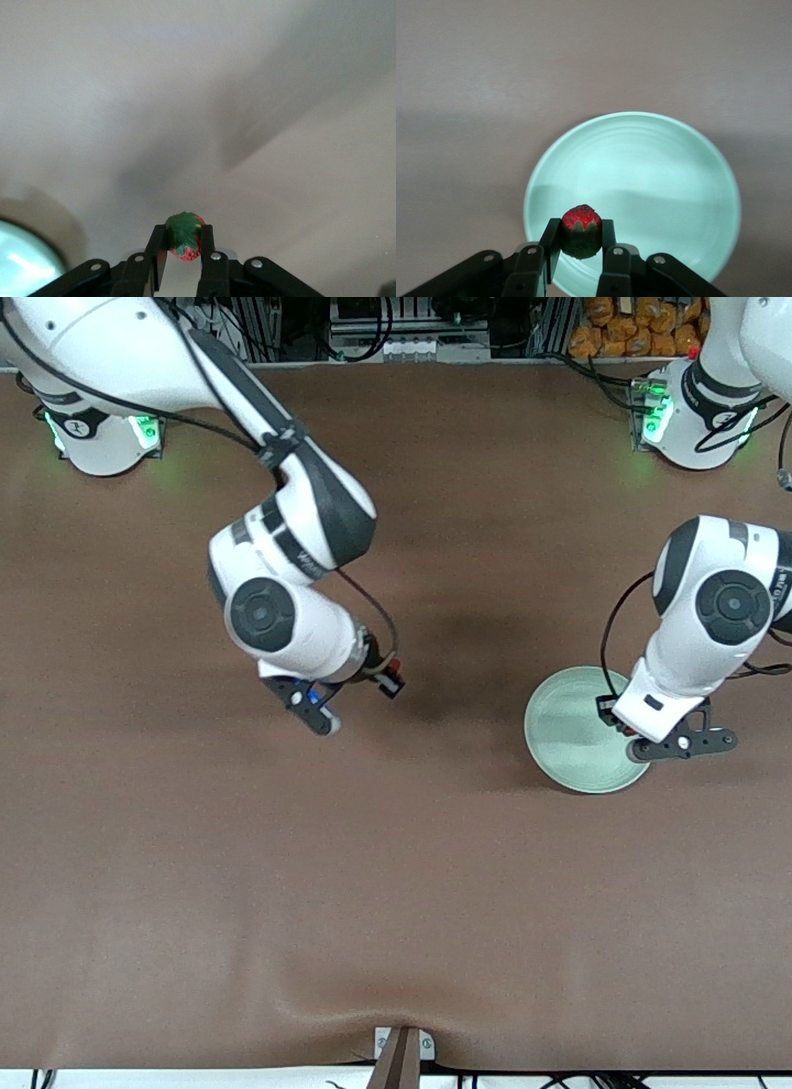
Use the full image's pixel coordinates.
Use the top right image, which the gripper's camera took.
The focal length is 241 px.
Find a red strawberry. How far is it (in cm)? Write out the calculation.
Position in the image: (581, 221)
Edge pixels: (581, 205), (581, 259)
Size in the image = 259 - 205 = 54 px
Actual size ≈ 3.2 cm
Depth = focal length × actual size / size in the image = 241 × 3.2 / 54 = 14.3 cm
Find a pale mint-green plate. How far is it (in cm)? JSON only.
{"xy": [656, 179], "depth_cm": 23.8}
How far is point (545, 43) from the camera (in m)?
0.228
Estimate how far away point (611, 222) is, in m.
0.155
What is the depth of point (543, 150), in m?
0.242
